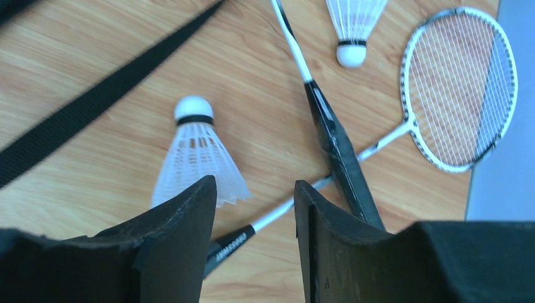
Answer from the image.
gripper lateral delta to the white shuttlecock at (x=197, y=158): Left: 0.036 metres.
the white shuttlecock at (x=197, y=158) forward offset from fingertips along the gripper's pointing direction: 0.023 metres.
lateral move to align with the bag strap at (x=38, y=143): Left: 0.132 metres.
the bag strap at (x=38, y=143) ahead of fingertips along the approach axis: 0.025 metres.
